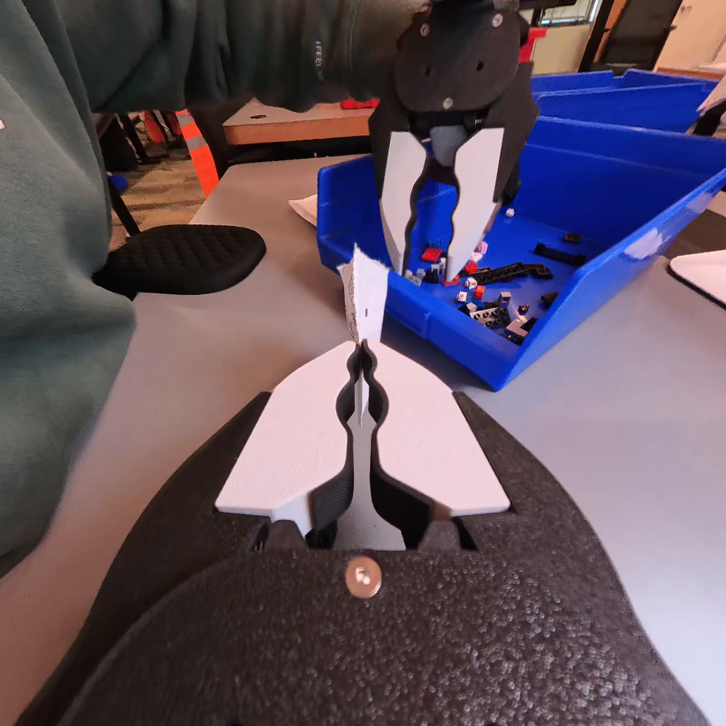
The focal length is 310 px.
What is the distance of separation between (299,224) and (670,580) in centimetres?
46.5

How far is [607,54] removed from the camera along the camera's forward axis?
9.299 feet

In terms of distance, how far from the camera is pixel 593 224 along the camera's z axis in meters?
0.326

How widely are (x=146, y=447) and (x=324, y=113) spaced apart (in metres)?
0.721

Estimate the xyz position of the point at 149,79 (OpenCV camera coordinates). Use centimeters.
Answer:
(-18.2, -24.3, 26.3)

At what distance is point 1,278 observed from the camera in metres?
0.159

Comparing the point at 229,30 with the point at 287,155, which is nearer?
the point at 229,30

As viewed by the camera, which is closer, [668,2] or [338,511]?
[338,511]

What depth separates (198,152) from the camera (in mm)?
1843

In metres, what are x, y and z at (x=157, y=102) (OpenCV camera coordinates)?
(-0.190, -0.241, 0.284)

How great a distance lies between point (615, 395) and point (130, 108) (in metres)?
0.473

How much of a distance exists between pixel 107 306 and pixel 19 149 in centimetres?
10.3

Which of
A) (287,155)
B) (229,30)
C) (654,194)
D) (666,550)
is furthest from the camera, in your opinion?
(287,155)

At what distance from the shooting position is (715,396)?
0.665 feet

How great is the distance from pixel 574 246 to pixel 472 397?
0.840ft

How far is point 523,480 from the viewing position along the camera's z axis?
0.227 ft

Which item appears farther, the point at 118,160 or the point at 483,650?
the point at 118,160

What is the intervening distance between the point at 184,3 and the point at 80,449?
12.99 inches

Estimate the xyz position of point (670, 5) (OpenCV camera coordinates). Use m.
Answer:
(2.570, -2.975, 2.530)

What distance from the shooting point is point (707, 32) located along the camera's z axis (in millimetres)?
3091

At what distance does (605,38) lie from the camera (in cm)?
287.5

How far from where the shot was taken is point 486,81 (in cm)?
17.8

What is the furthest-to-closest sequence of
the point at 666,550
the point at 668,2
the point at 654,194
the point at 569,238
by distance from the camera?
the point at 668,2
the point at 569,238
the point at 654,194
the point at 666,550
